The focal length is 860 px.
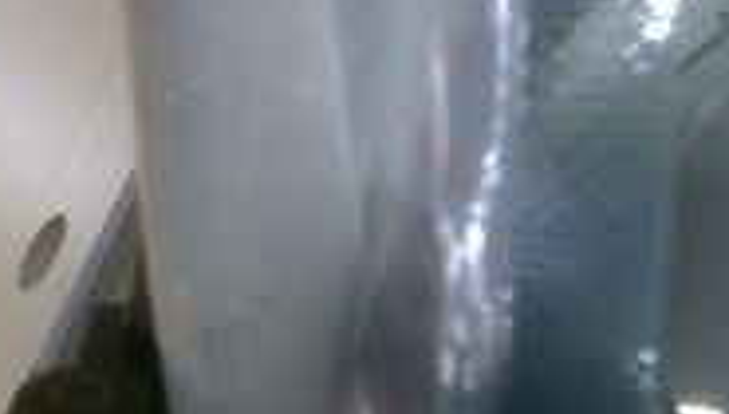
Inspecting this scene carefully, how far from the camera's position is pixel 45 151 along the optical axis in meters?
0.420

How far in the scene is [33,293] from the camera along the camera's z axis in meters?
0.489

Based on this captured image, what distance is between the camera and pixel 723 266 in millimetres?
3270

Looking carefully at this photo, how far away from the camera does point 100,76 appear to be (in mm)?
452
